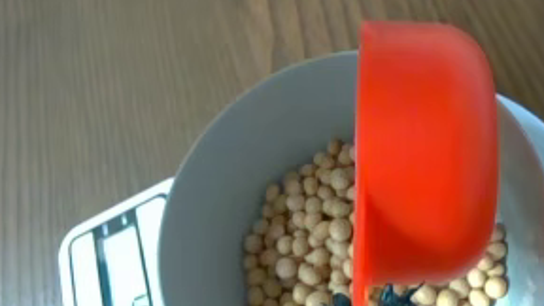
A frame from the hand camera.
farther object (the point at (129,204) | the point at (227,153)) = point at (129,204)
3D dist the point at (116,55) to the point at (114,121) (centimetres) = 4.3
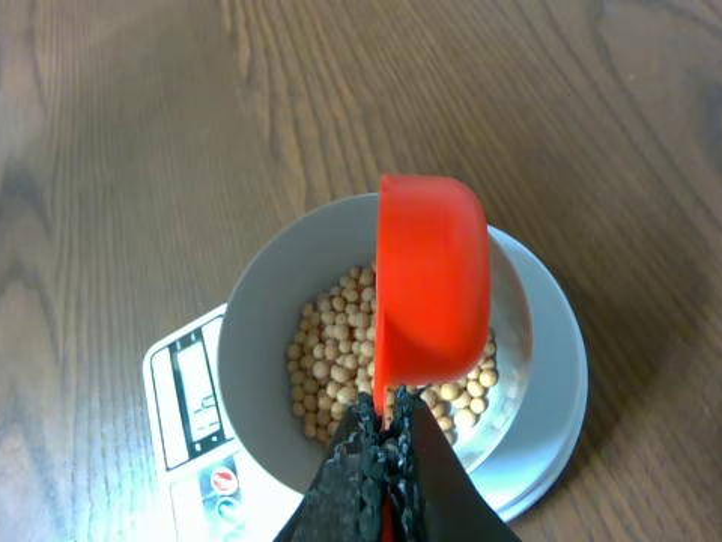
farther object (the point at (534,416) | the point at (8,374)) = point at (8,374)
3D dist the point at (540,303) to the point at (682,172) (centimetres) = 12.6
